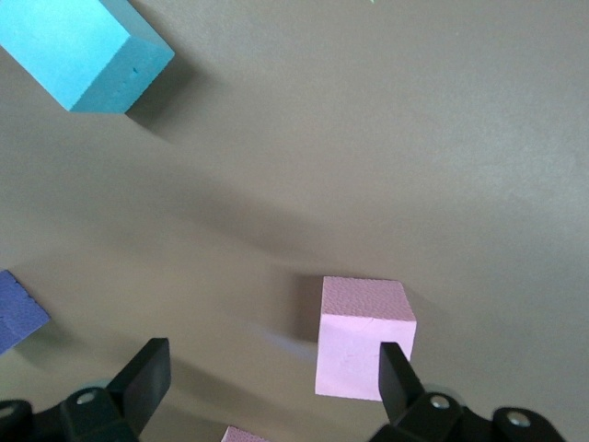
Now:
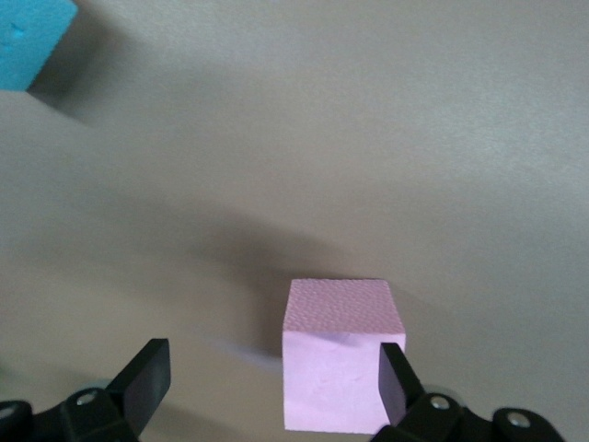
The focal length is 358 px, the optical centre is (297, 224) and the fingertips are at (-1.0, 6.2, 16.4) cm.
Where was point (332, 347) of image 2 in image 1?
[358, 329]
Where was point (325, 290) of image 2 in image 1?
[351, 286]
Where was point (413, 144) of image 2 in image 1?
[429, 174]
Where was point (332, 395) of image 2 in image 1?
[355, 367]
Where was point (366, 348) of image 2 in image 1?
[385, 331]
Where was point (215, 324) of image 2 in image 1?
[256, 310]
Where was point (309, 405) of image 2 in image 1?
[336, 375]
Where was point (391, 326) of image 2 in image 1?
[405, 315]
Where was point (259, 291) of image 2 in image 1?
[294, 285]
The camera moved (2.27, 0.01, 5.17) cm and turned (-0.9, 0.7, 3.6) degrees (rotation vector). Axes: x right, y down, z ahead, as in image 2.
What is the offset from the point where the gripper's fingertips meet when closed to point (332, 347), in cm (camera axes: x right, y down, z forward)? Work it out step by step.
In image 1: (358, 329)
Lens distortion: small
Corrected for the turn = (358, 329) rotated by (0.9, -0.7, -3.6) degrees = (360, 319)
Shift in x = 360 − 332 = 28 px
Pixels from centre = 360 − 297 = 63 px
Depth = (focal length × move right − pixels from centre × move ahead) ÷ shift = (358 × 2.27 − 63 × 5.17) ÷ 28 = (812.66 − 325.71) ÷ 28 = 486.95 ÷ 28 = 17.4 cm
Right of the camera = (x − centre x) × depth ÷ focal length = (332 − 297) × 17.4 ÷ 358 = 1.7 cm
Down from the camera = (y − centre y) × depth ÷ focal length = (347 − 224) × 17.4 ÷ 358 = 6.0 cm
From the fingertips = (right, down, depth) − fingertips = (1.7, 6.0, 17.4) − (-1.0, 6.2, 16.4) = (2.7, -0.2, 1.0) cm
Between the fingers? maybe
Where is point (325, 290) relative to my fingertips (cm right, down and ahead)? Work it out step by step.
In image 1: (351, 286)
Lens distortion: small
Corrected for the turn = (351, 286) rotated by (0.9, -0.7, -3.6) degrees = (350, 277)
Shift in x = 350 − 325 = 25 px
Pixels from centre = 350 − 297 = 53 px
Depth = (focal length × move right − pixels from centre × move ahead) ÷ shift = (358 × 2.27 − 53 × 5.17) ÷ 25 = (812.66 − 274.01) ÷ 25 = 538.65 ÷ 25 = 21.5 cm
Right of the camera = (x − centre x) × depth ÷ focal length = (325 − 297) × 21.5 ÷ 358 = 1.7 cm
Down from the camera = (y − centre y) × depth ÷ focal length = (290 − 224) × 21.5 ÷ 358 = 4.0 cm
From the fingertips = (right, down, depth) − fingertips = (1.7, 4.0, 21.5) − (-1.0, 6.2, 16.4) = (2.7, -2.2, 5.1) cm
Between the fingers? no
